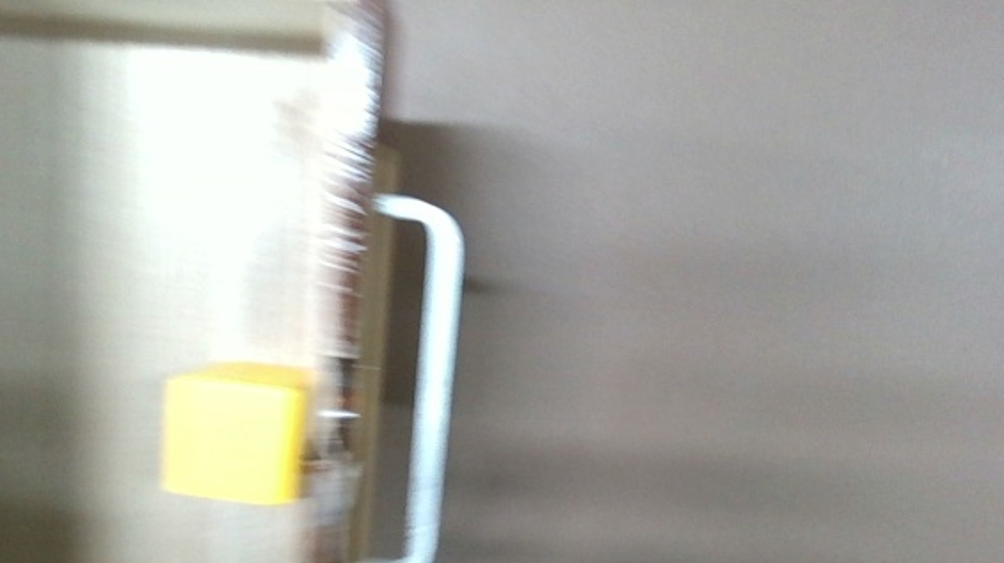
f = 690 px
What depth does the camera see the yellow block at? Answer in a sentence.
The estimated depth of the yellow block from the camera is 27.5 cm.
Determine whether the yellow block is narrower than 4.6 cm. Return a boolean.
False
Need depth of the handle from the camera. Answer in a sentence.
The z-distance from the camera to the handle is 29.3 cm.
